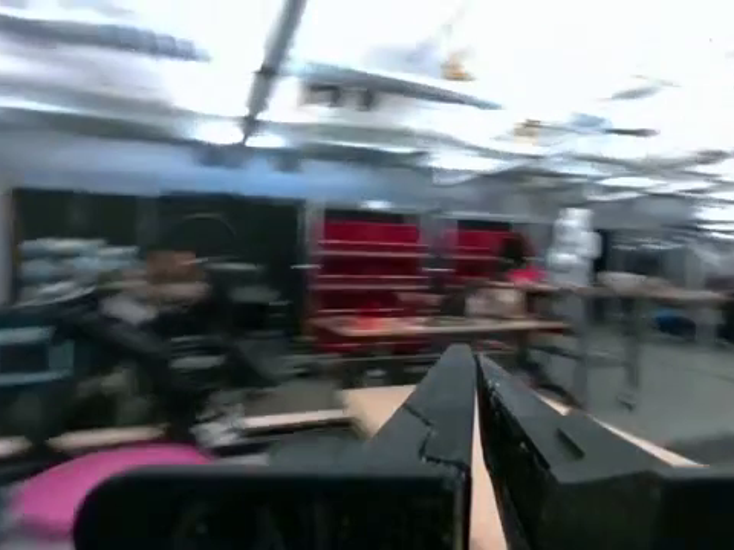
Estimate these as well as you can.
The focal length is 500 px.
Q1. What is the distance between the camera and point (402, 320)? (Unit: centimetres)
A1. The depth is 336.1 centimetres.

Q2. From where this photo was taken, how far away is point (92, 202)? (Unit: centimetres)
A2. Roughly 358.4 centimetres from the viewpoint.

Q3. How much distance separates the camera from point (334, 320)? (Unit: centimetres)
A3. Somewhere near 350.2 centimetres.

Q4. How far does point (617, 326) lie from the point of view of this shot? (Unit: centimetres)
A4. It's about 370.6 centimetres away.

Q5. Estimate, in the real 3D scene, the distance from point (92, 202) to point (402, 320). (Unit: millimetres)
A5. The distance is about 2274 millimetres.

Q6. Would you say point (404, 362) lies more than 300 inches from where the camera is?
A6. Nope

